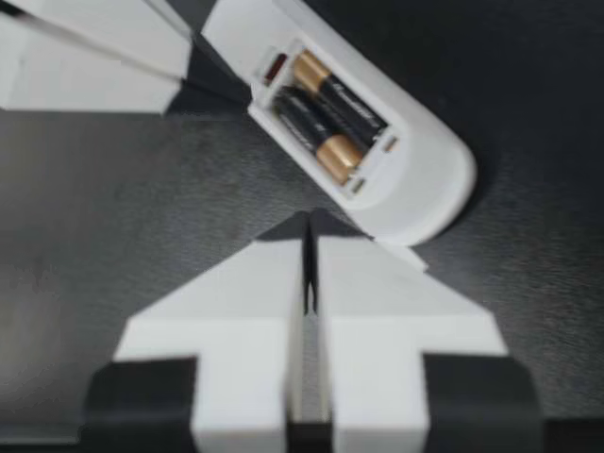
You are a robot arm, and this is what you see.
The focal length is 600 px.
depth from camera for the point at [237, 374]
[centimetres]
Looks like 6.1cm.
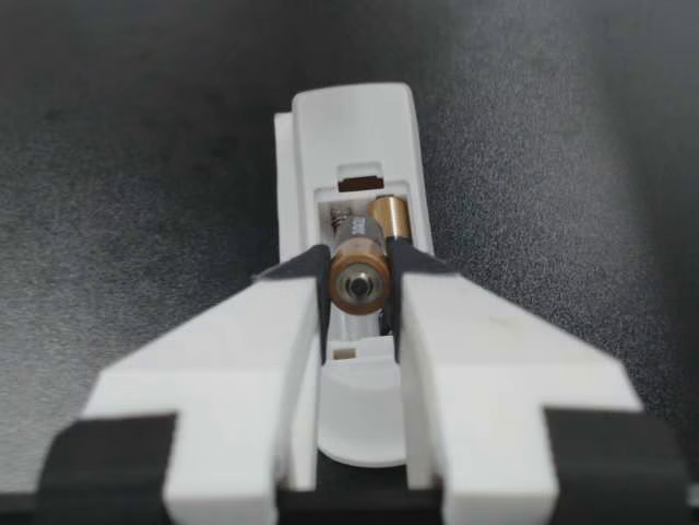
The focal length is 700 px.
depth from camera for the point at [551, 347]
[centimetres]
Looks like 7.3cm.
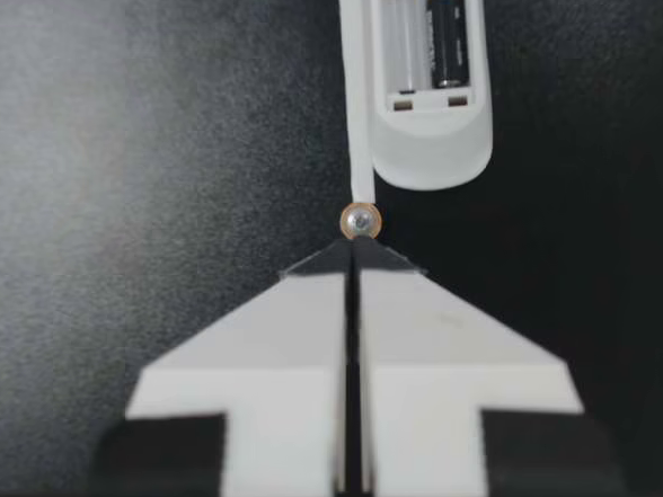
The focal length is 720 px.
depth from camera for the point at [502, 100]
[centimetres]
Looks like 28.3cm.
